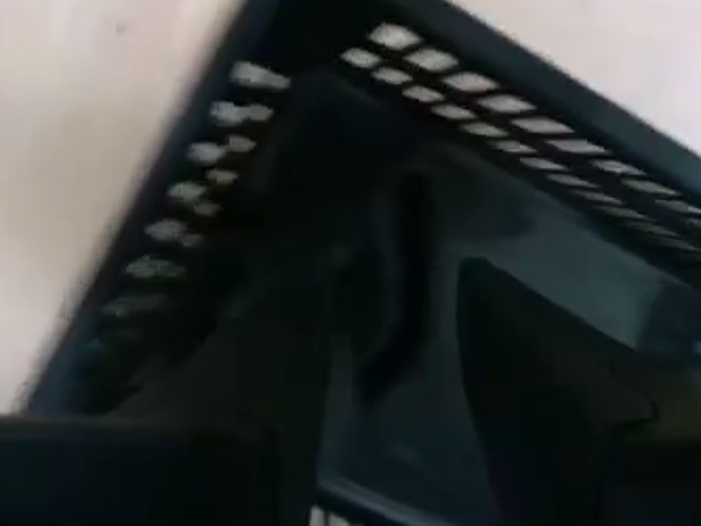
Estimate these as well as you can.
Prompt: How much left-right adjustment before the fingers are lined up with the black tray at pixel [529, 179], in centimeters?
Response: Best guess: 3.4 cm to the right.

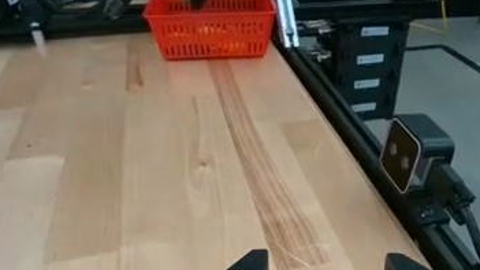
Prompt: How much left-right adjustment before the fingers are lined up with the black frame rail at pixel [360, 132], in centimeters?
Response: Best guess: 6.0 cm to the right.

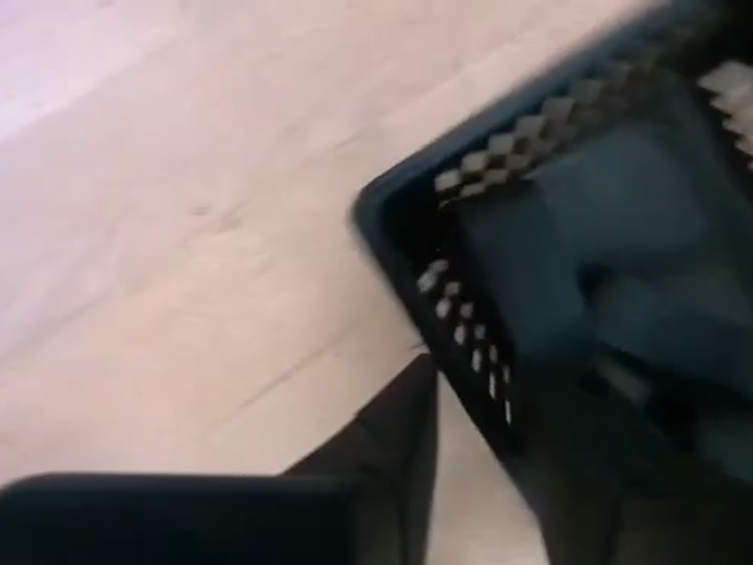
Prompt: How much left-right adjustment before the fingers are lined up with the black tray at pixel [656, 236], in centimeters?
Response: Best guess: 5.3 cm to the right.

